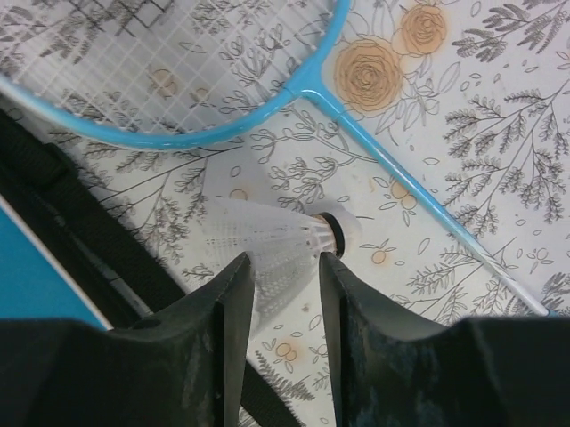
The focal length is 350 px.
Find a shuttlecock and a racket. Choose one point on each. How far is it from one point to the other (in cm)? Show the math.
Shuttlecock: at (283, 242), depth ~ 18.0 cm
Racket: at (139, 75), depth ~ 16.8 cm
Difference in the image plane ~ 10.8 cm
Depth difference = 18.0 - 16.8 = 1.2 cm
Straight-line distance = sqrt(difference in the image plane**2 + depth difference**2) = sqrt(10.8**2 + 1.2**2) = 10.9 cm
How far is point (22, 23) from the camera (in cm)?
15.6
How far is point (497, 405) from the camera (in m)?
0.030
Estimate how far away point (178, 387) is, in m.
0.056
